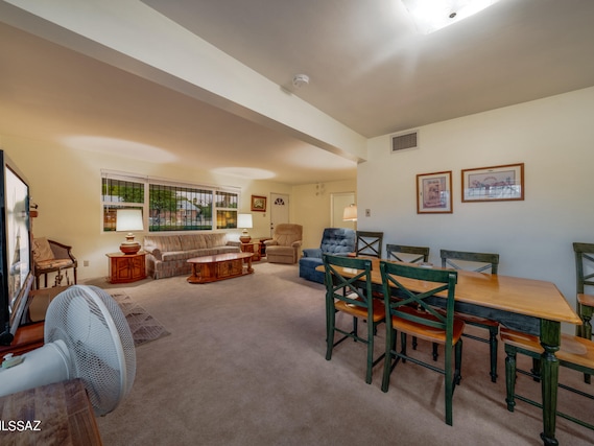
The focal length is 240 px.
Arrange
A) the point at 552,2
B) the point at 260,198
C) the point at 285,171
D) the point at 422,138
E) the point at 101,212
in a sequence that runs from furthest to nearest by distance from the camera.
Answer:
1. the point at 260,198
2. the point at 285,171
3. the point at 101,212
4. the point at 422,138
5. the point at 552,2

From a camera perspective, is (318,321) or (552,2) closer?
(552,2)

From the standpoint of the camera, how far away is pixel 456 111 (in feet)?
9.35

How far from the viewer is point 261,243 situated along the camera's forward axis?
6803 millimetres

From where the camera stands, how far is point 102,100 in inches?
94.1

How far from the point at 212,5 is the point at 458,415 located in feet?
9.26

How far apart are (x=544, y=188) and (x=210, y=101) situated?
3278 millimetres

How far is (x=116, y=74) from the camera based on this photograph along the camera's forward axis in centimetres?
197

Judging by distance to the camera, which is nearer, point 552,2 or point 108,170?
point 552,2

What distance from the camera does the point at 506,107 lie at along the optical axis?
2.75m

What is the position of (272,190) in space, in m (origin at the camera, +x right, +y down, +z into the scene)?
(-0.79, -1.01, 7.66)

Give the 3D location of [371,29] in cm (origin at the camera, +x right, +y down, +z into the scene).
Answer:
(47, -125, 162)

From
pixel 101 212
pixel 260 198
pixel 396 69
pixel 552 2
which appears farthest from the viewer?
pixel 260 198

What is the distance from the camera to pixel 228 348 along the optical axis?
7.08ft

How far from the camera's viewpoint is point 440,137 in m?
3.14

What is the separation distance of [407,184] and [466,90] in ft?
4.00

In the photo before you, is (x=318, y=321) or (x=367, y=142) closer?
(x=318, y=321)

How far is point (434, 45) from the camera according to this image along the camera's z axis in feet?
5.84

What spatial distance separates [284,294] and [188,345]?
1730mm

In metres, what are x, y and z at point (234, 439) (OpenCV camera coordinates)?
(-0.34, 1.16, 1.29)

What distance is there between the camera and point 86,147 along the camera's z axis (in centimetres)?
398

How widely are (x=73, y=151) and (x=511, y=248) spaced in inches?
254

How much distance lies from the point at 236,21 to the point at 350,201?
6042mm
